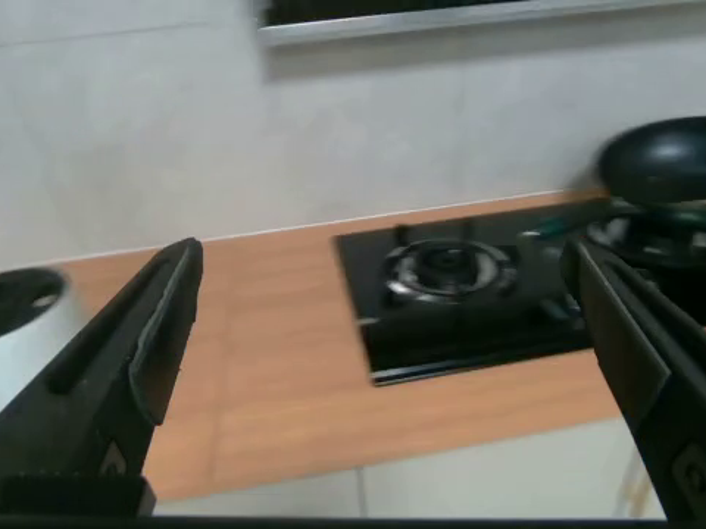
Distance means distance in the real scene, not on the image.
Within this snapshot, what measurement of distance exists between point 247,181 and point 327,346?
0.430m

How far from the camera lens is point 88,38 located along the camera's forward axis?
30.69 inches

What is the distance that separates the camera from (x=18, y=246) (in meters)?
0.940

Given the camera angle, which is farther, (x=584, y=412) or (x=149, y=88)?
(x=149, y=88)

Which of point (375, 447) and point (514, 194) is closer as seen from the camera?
point (375, 447)

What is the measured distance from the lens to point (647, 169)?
934 mm

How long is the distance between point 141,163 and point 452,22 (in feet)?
1.994

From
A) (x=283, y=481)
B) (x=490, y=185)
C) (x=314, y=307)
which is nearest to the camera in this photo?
(x=283, y=481)

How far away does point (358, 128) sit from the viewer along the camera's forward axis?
37.08 inches

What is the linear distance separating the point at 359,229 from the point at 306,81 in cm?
30.9

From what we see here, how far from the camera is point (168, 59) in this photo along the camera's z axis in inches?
32.14

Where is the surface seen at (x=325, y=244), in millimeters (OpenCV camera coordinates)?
(-54, -38, 948)

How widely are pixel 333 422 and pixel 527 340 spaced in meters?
0.299

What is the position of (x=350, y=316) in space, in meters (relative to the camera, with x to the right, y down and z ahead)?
(-0.003, 0.081, 0.738)

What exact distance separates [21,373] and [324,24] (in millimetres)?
625

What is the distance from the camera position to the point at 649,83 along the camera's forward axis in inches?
39.28

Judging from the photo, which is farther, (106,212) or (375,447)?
(106,212)

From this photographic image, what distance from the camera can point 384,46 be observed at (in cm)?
87.3

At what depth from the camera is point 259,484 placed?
50.0cm

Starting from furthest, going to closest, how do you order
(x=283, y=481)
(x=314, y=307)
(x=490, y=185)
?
(x=490, y=185), (x=314, y=307), (x=283, y=481)

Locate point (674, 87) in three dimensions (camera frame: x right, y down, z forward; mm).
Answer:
(683, -377, 1012)

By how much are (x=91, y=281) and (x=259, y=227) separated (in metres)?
0.334

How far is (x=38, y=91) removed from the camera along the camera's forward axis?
80.6cm
